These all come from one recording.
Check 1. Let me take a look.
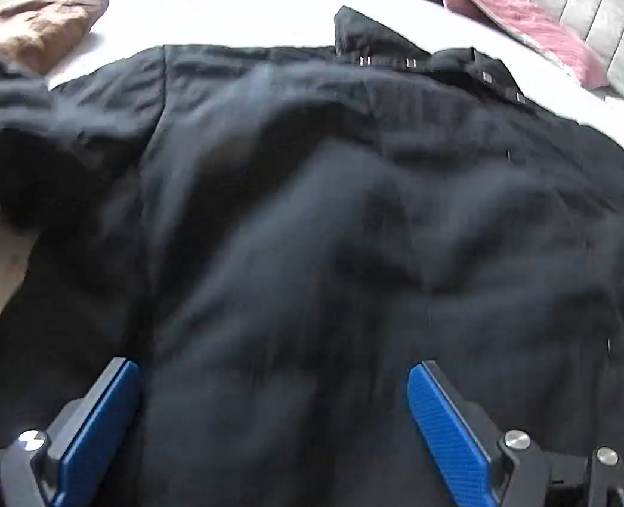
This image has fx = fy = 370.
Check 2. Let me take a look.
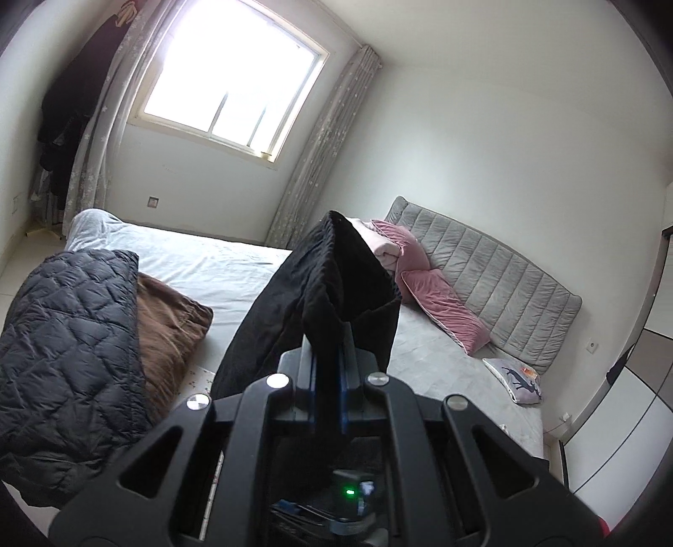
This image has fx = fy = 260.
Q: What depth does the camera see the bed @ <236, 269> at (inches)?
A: 36.8 in
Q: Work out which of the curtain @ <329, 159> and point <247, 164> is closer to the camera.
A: Point <247, 164>
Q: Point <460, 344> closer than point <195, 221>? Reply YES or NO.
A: YES
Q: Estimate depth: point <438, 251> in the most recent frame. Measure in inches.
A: 69.5 in
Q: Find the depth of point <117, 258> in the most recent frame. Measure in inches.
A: 16.0 in
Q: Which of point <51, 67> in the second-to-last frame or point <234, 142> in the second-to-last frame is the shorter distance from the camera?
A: Point <234, 142> in the second-to-last frame
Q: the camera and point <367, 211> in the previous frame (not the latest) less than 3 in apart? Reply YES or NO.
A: NO
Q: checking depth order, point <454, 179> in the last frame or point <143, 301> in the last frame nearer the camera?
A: Point <143, 301> in the last frame
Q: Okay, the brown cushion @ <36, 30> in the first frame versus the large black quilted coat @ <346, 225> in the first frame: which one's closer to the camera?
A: The large black quilted coat
